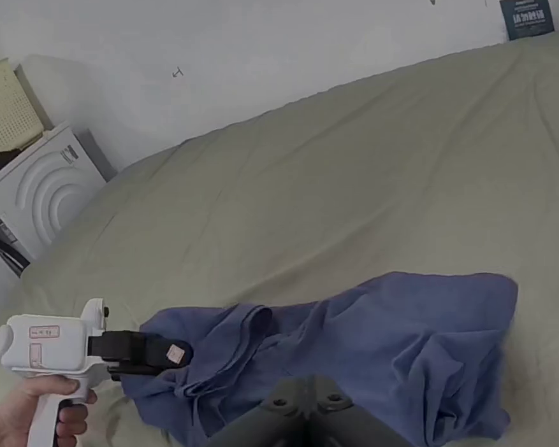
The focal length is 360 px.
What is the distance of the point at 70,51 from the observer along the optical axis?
1.385m

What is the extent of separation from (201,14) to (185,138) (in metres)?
0.547

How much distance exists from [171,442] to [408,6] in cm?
126.8

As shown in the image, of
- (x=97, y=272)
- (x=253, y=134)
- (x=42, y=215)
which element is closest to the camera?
(x=97, y=272)

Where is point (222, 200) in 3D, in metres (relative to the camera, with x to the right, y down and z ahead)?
(-0.119, -0.047, 0.743)

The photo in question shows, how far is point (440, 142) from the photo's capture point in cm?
55.0

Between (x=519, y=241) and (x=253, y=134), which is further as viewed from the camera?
(x=253, y=134)

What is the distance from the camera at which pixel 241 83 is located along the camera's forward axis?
4.300 ft

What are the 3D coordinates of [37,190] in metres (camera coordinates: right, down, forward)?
(-1.005, -0.139, 1.286)

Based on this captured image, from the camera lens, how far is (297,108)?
1085mm

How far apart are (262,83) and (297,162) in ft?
2.294

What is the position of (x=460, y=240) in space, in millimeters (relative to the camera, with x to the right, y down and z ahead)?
(206, 19, 377)

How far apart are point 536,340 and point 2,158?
1818mm

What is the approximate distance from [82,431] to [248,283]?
28.7 cm

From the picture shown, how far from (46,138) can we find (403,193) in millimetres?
1529

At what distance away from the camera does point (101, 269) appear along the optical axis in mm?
769

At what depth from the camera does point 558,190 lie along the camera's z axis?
1.154ft

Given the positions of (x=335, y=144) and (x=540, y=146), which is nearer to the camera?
(x=540, y=146)

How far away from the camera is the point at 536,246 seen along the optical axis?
317 millimetres

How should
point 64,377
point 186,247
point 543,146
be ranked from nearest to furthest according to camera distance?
1. point 64,377
2. point 543,146
3. point 186,247

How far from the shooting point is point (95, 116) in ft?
5.201

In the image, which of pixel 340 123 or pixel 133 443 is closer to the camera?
pixel 133 443

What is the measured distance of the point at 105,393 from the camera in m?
0.442
